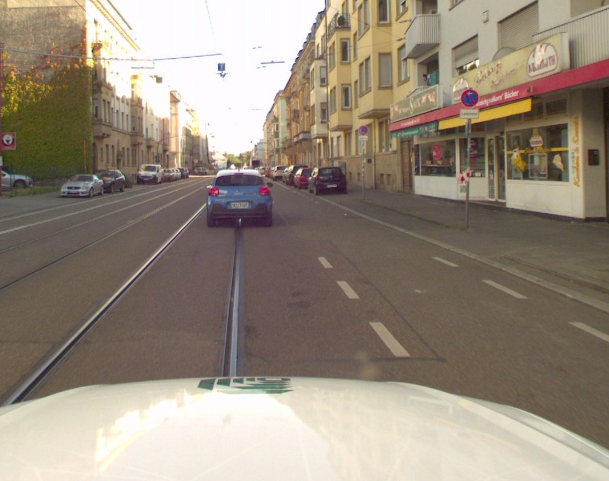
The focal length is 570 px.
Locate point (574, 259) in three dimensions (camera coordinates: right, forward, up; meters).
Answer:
(3.96, 9.14, -0.23)

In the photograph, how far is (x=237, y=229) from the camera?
14.8 m

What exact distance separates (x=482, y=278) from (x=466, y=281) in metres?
0.41

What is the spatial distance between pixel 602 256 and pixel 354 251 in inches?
151

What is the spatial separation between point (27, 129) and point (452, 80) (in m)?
36.9

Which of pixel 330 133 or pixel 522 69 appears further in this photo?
pixel 330 133

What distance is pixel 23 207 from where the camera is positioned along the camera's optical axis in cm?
2375

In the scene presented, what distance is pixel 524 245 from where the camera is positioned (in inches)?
441

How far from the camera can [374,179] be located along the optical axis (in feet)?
108

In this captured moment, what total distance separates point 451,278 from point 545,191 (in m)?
8.21

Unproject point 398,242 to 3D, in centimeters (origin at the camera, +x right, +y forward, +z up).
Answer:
(187, 1216, 0)

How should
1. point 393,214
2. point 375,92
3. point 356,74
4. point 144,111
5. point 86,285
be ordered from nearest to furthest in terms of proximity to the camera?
point 86,285 → point 393,214 → point 375,92 → point 356,74 → point 144,111

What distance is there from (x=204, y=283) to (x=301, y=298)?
5.03 feet

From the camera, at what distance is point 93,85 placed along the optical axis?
1722 inches

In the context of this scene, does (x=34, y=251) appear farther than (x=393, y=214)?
No

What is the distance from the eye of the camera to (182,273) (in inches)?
330

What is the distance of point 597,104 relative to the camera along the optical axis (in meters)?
13.1

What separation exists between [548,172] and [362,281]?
9.52 metres

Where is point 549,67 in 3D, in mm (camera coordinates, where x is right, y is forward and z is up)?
(5083, 12245, 3634)

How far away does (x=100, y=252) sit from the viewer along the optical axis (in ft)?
34.6

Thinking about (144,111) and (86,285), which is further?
(144,111)

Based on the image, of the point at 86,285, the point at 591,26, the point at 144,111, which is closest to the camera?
the point at 86,285

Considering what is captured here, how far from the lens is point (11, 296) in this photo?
22.5 feet
